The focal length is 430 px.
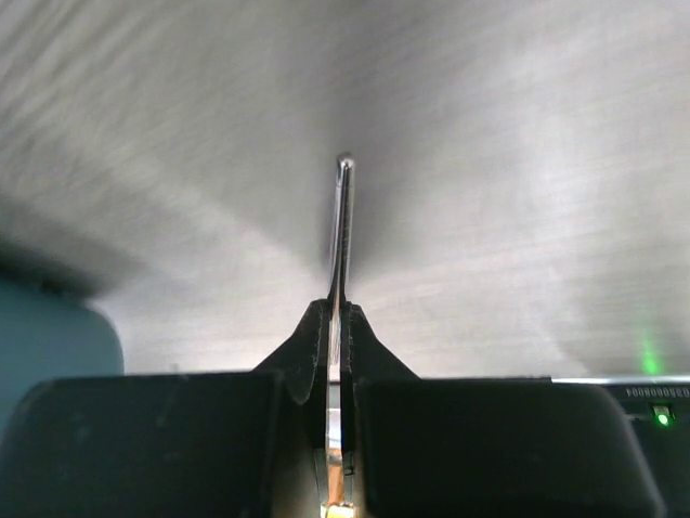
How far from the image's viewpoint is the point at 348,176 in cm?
9.6

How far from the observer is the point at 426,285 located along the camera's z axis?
0.149 m

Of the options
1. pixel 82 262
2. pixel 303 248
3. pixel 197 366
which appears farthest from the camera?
pixel 197 366

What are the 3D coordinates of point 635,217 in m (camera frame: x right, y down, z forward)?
(0.069, -0.010, 0.100)

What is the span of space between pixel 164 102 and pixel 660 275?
0.141m

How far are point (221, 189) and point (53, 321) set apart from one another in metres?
0.112

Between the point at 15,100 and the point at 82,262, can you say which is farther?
the point at 82,262

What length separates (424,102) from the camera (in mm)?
75

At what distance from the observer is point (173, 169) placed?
10.0 centimetres

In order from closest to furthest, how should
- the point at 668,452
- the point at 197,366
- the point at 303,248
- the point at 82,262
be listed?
the point at 303,248, the point at 82,262, the point at 668,452, the point at 197,366

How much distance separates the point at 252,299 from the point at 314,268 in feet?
0.157

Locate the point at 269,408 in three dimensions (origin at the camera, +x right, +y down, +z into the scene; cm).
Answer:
(-0.7, 1.3, 3.7)

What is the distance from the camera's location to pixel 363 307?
0.576ft

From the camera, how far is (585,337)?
0.186 m

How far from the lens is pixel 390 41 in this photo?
6.5 cm

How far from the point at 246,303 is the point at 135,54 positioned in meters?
0.128

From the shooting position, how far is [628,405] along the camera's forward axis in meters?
0.261

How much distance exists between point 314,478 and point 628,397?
272 millimetres

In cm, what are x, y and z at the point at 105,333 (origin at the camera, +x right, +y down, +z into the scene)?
(-10.5, 3.3, 18.5)

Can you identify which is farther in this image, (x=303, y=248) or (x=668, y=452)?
(x=668, y=452)

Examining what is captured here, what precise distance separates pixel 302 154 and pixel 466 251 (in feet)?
0.193

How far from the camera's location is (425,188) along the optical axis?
97mm
